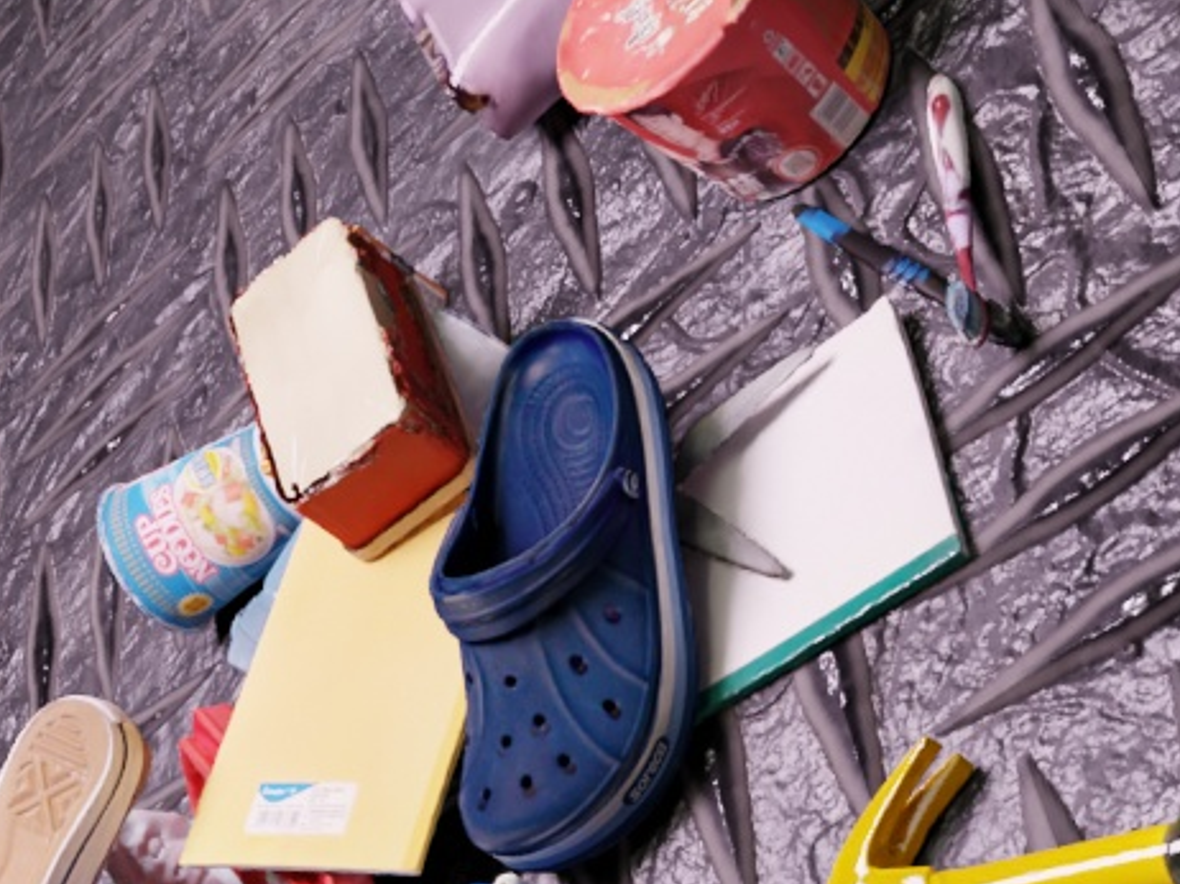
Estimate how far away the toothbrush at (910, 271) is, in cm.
104.6
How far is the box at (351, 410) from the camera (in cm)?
116.9
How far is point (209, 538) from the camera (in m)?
1.276
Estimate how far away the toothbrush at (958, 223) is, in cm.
102.1
